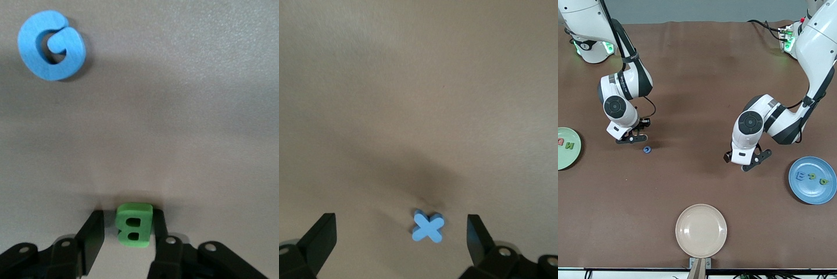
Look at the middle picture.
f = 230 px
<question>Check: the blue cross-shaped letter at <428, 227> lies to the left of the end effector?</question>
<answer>nope</answer>
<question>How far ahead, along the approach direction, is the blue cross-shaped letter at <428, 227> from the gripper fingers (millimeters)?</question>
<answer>13 millimeters</answer>
